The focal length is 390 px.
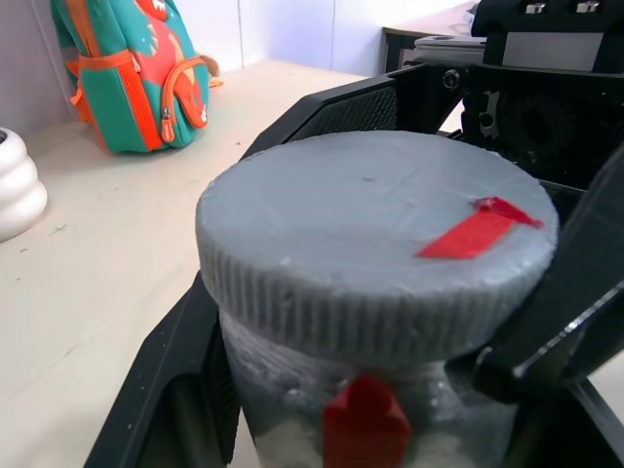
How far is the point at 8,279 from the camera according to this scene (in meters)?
0.281

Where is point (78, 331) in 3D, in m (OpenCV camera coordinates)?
(-0.150, 0.062, 0.244)

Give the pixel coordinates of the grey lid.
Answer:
(374, 245)

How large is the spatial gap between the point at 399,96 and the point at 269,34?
0.764 metres

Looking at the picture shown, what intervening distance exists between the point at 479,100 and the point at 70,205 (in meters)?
0.362

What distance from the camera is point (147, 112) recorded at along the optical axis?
0.383 metres

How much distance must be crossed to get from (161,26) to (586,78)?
0.411 metres

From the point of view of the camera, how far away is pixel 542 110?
0.101 meters

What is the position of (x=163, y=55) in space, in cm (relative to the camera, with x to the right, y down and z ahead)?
(-15.2, -18.5, 39.0)

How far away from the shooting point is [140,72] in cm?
36.8

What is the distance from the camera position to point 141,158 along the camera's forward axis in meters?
0.436

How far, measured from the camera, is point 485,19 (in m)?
0.105

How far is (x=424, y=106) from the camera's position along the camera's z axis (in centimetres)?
12.1

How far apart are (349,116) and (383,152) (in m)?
0.039

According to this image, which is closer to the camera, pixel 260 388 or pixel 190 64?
pixel 260 388

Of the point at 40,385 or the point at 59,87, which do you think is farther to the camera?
the point at 59,87

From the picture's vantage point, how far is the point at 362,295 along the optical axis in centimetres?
5.0

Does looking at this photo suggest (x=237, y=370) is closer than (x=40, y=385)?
Yes
